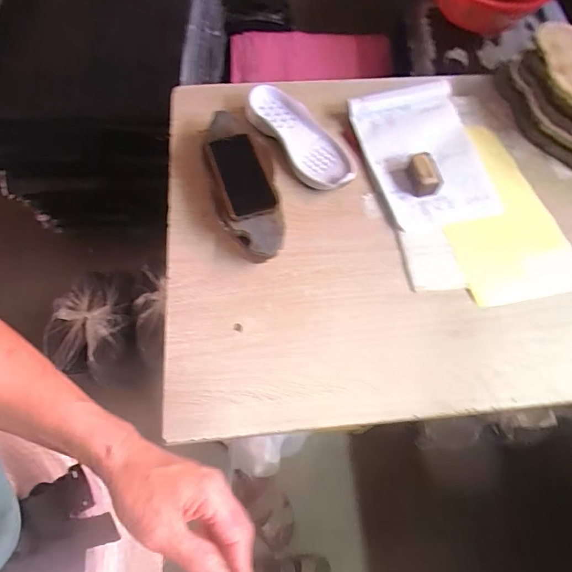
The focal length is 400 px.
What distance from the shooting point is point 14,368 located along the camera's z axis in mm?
334

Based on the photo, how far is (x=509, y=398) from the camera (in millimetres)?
554

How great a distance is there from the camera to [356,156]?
0.73 meters

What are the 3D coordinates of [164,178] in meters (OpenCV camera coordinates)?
(-0.317, -0.280, 1.040)

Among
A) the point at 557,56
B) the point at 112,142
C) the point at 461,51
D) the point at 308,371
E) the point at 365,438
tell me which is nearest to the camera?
the point at 308,371

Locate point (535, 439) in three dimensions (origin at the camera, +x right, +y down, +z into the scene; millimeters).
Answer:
(715, 441, 1145)

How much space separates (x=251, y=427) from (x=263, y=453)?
330 millimetres

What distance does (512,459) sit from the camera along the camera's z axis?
1253mm

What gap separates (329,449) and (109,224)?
989mm

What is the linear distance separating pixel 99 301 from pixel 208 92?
2.037ft

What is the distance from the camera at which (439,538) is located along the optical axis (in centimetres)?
128.1

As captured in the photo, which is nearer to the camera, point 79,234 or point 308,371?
point 308,371

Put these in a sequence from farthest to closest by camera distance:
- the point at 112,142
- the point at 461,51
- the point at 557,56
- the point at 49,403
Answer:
the point at 461,51 > the point at 112,142 > the point at 557,56 > the point at 49,403

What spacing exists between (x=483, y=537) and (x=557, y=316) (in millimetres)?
1029

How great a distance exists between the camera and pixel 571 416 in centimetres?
110.8

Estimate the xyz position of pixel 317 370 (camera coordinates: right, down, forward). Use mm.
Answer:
(44, 119, 560)

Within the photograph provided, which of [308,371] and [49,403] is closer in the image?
[49,403]

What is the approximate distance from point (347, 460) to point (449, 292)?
0.79 m

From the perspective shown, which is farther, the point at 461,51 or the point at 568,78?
the point at 461,51

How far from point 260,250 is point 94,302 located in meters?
0.70

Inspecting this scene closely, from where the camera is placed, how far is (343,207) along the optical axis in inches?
27.37

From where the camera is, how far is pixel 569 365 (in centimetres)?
57.4

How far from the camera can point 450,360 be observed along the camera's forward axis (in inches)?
22.70
